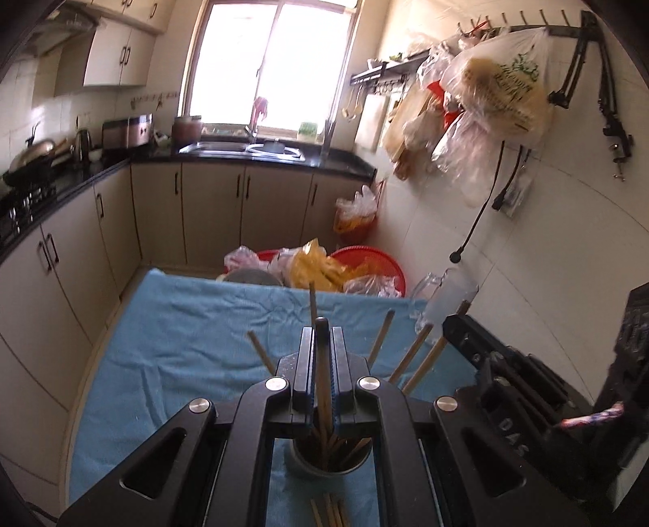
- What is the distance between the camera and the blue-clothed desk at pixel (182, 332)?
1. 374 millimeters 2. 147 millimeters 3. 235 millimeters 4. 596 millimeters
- 1
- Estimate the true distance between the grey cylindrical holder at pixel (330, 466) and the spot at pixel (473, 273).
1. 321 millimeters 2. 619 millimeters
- 2
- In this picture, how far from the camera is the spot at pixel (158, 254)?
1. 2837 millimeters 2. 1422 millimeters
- 2
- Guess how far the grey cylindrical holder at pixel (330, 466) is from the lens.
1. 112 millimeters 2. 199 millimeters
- 2
